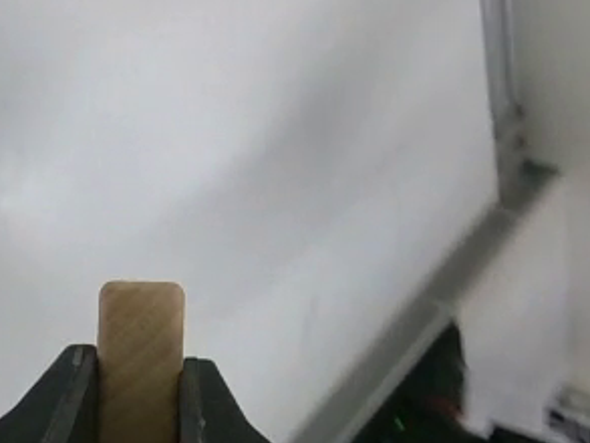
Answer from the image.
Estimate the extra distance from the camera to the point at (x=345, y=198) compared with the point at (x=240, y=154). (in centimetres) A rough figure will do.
8 cm.
